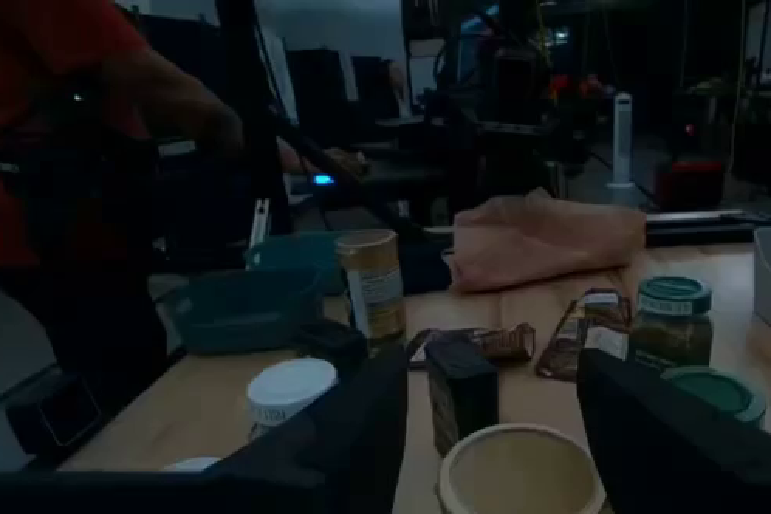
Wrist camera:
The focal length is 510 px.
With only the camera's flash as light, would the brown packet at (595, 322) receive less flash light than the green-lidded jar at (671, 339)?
yes
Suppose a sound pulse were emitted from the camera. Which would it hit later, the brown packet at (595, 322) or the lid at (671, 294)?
the brown packet
